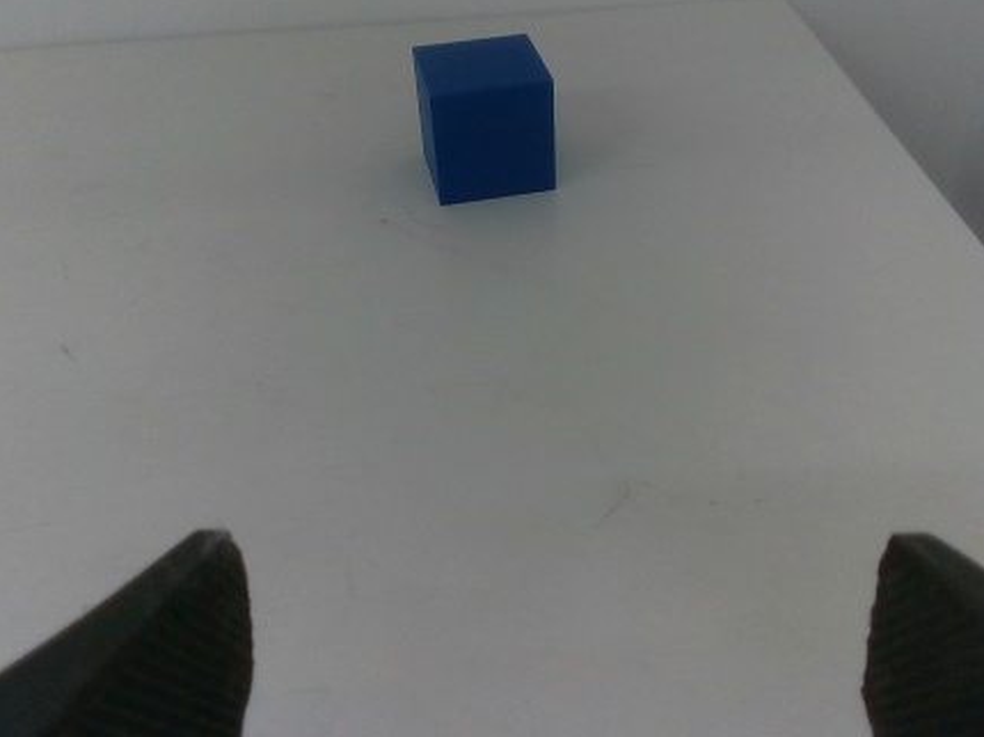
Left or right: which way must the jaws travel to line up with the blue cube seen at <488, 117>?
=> Left
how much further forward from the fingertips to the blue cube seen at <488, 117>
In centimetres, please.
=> 32.8 cm
